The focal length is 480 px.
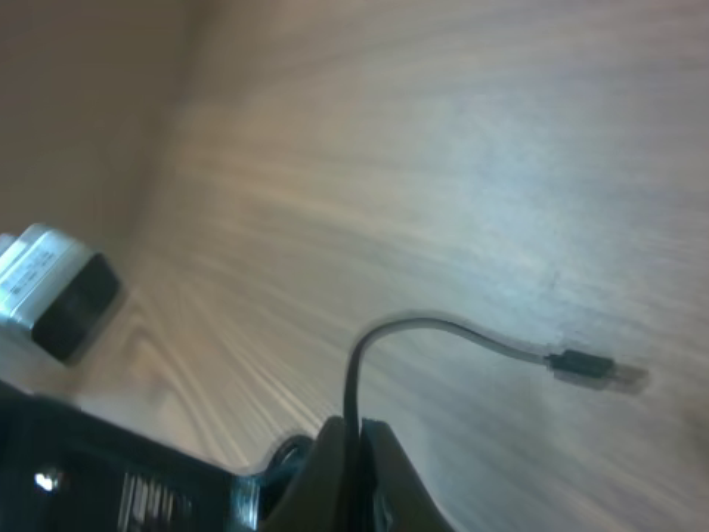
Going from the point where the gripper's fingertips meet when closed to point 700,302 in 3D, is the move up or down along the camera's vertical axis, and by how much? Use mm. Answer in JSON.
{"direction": "up", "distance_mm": 20}

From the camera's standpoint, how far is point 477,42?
0.299 metres

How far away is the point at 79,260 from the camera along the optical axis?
0.188 metres

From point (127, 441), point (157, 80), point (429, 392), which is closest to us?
point (127, 441)

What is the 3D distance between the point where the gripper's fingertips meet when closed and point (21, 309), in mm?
143

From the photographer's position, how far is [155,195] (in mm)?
714

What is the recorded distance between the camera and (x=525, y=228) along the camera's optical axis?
24.7 cm

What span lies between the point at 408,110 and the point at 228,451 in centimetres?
32.0

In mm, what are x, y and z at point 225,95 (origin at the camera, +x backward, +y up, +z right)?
(-591, 211, -159)

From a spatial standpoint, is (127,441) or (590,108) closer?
(127,441)

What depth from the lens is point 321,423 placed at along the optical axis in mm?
334

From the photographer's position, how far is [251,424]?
0.399 m

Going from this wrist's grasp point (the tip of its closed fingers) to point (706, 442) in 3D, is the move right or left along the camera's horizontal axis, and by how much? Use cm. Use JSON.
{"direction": "right", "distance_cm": 12.9}

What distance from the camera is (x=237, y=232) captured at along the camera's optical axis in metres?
0.489

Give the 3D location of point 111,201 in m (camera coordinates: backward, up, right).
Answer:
(-0.753, 0.101, -0.381)

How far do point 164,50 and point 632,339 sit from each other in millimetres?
779

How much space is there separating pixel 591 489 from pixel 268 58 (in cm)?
49.4

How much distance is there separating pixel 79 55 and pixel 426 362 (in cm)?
69.7

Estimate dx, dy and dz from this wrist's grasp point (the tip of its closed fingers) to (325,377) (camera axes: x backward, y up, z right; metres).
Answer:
(-0.247, -0.045, -0.021)

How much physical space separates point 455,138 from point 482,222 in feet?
0.204

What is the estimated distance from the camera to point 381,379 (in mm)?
301

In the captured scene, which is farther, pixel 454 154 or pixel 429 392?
pixel 454 154

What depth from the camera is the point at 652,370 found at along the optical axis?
0.191m

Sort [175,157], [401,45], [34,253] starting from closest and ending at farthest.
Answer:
1. [34,253]
2. [401,45]
3. [175,157]

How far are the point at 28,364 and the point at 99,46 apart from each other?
67.1 cm

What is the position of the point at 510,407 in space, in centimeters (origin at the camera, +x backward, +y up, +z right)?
(-23.4, -6.9, 7.7)

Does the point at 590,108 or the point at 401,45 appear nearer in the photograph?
the point at 590,108
